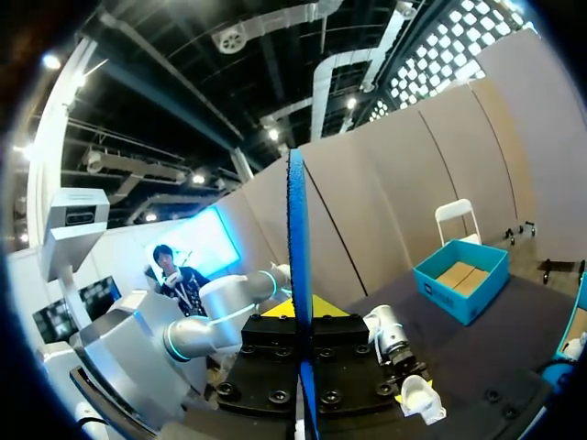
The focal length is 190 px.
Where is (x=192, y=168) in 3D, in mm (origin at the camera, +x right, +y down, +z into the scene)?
(-3483, -1740, 4964)

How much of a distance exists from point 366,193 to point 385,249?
0.62 meters

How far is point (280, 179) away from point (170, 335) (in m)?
1.65

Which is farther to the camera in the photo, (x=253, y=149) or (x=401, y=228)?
(x=253, y=149)

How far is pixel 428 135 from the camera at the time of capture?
1.59 m

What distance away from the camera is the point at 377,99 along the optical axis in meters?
5.03

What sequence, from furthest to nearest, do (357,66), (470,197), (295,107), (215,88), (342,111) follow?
1. (342,111)
2. (295,107)
3. (357,66)
4. (215,88)
5. (470,197)

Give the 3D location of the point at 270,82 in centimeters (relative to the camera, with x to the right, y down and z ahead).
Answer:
(-91.6, -358.2, 383.5)

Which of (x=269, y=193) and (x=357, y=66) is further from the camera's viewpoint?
(x=357, y=66)

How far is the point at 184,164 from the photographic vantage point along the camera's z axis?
472.7 centimetres

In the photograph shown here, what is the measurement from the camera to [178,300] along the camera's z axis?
4.256ft

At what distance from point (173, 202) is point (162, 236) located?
4.60m

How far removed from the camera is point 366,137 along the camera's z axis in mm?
1802

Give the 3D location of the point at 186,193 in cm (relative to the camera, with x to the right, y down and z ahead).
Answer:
(-395.4, -103.7, 544.0)

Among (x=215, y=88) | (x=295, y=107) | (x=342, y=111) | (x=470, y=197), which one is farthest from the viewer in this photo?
(x=342, y=111)

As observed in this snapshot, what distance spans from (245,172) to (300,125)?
7.776ft

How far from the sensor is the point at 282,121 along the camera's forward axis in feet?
18.18

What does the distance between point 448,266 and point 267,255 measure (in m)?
1.79

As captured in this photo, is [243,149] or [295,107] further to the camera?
[243,149]

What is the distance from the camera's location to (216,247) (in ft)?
6.29

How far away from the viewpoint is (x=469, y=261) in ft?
2.27

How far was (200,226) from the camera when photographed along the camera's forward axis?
6.120 ft

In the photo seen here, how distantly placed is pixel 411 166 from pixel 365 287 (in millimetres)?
1351
